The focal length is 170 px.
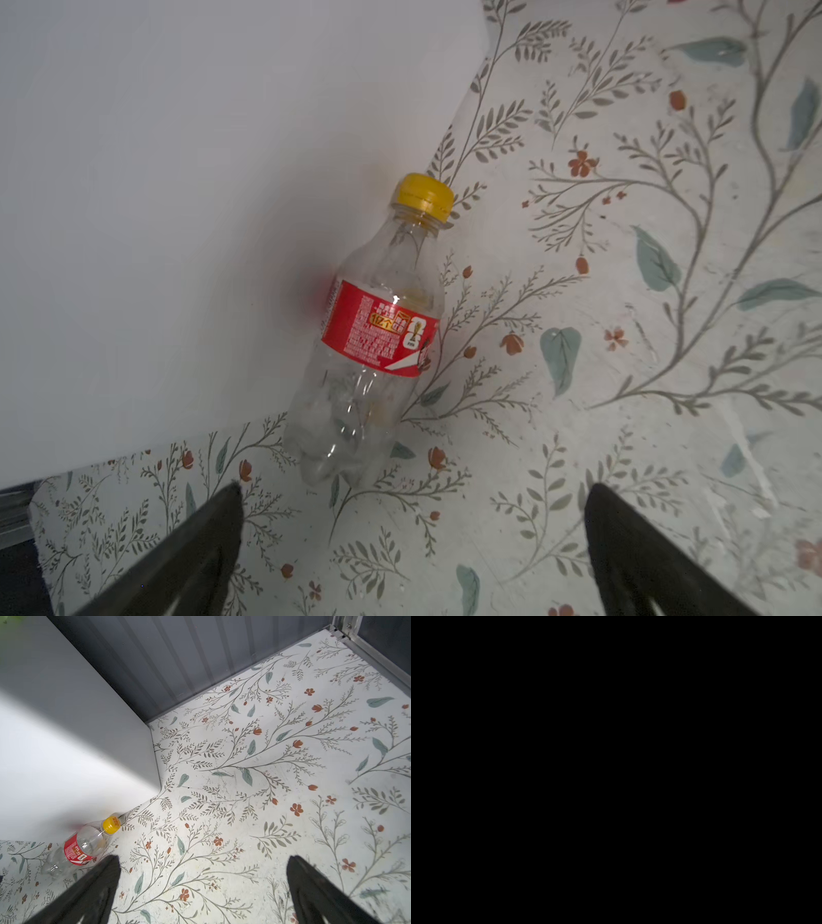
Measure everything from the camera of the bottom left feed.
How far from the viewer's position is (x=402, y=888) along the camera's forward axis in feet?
0.62

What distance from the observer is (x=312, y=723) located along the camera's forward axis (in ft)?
0.98

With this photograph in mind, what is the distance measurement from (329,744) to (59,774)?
15.68 inches

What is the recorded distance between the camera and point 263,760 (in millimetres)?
307

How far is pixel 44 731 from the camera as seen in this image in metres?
0.18

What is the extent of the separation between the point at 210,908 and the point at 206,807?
138 mm

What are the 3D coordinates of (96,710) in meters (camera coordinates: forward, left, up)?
(0.267, 0.172, 0.088)

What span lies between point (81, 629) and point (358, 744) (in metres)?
0.51

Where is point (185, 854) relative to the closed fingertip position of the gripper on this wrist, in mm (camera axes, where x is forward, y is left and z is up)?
(198, 32, -85)

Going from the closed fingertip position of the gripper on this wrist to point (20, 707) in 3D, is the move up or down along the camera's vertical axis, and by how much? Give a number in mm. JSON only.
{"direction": "up", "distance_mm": 104}

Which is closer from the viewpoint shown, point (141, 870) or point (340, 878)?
point (340, 878)

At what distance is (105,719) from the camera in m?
0.28

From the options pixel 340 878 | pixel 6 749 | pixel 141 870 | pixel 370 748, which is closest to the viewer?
pixel 6 749

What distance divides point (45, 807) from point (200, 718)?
32.8 cm

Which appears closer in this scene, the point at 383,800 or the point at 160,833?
the point at 383,800

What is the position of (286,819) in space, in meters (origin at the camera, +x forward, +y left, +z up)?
(0.257, -0.118, -0.068)

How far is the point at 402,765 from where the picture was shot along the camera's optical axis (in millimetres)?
230

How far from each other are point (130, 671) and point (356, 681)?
453 millimetres

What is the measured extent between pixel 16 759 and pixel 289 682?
445 millimetres

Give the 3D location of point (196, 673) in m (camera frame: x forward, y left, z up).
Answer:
(0.433, 0.024, 0.230)

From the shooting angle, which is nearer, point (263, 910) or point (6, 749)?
point (6, 749)

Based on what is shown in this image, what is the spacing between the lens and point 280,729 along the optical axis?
0.32 m

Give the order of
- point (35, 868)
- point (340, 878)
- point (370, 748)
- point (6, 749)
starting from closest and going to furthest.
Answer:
1. point (6, 749)
2. point (340, 878)
3. point (370, 748)
4. point (35, 868)

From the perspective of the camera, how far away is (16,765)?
19.8cm

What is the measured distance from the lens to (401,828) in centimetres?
20.7

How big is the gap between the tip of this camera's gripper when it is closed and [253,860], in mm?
187

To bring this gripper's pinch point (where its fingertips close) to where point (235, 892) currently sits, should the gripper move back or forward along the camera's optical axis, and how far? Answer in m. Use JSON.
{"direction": "forward", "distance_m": 0.150}
